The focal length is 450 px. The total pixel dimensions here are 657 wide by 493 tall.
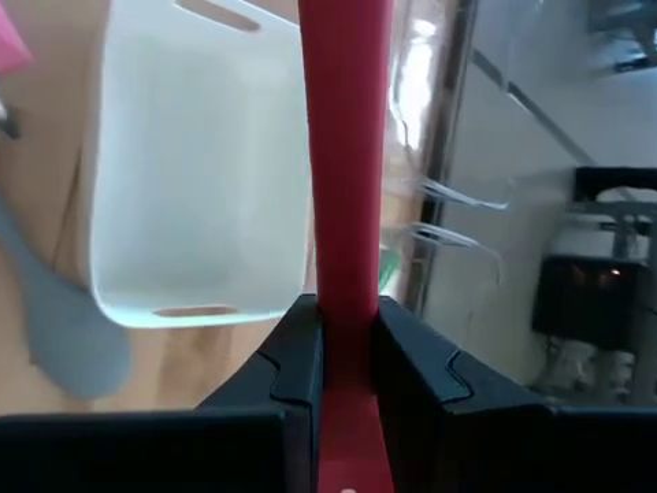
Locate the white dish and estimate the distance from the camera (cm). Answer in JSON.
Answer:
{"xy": [197, 163], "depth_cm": 33.7}

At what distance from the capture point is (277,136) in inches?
13.25

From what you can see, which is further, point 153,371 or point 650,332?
point 650,332

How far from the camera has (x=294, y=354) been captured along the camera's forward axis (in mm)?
74

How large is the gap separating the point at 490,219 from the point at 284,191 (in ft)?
6.91

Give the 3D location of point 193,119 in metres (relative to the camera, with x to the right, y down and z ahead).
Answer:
(-0.102, -0.096, 0.332)

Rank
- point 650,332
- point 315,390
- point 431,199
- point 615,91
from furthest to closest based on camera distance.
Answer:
point 615,91, point 650,332, point 431,199, point 315,390

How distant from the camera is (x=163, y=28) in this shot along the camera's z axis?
0.951ft

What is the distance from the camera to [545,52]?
2490 millimetres

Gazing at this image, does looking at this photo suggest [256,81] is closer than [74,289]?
No

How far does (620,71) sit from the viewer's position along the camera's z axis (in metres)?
3.23

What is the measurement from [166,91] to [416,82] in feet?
0.96

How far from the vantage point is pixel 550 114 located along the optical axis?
8.484 feet

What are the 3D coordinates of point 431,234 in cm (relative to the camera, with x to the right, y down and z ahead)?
(11.9, -1.4, 52.0)

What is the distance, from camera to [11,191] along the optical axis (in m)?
0.26

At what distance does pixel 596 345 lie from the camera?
7.893ft

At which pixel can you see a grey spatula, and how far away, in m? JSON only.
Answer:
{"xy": [45, 295], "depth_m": 0.276}

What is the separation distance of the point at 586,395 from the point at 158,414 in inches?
121.91

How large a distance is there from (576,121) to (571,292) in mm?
1100
